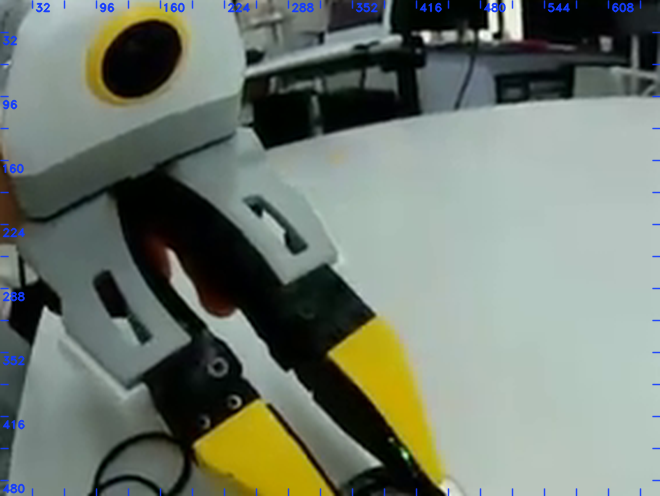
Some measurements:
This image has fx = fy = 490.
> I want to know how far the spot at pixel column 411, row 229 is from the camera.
32.2 centimetres
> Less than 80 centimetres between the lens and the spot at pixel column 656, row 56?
No
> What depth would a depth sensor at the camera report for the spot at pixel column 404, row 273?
26.9 centimetres
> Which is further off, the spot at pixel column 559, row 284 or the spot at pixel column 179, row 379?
The spot at pixel column 559, row 284
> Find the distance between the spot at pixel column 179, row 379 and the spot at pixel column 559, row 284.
19.8 centimetres
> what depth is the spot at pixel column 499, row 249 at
27.8 centimetres
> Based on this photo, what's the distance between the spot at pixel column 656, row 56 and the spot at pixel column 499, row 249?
232.9 centimetres
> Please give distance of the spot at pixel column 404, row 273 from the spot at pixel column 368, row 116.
241.8 centimetres
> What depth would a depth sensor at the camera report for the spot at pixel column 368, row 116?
257.0 centimetres
